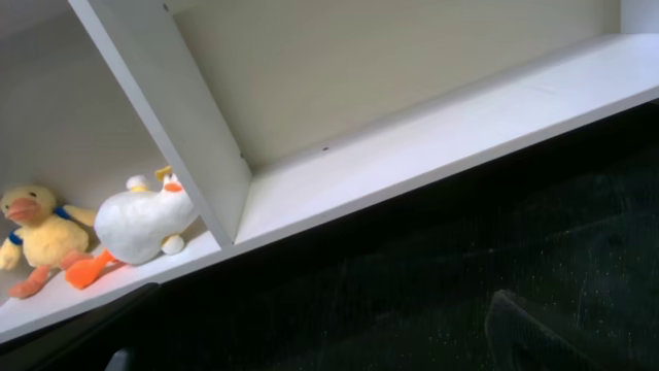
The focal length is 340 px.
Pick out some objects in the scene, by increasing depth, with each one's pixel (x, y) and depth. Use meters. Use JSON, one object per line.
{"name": "white duck plush toy", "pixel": [139, 223], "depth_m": 0.339}
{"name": "yellow duck plush toy", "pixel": [47, 236], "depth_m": 0.406}

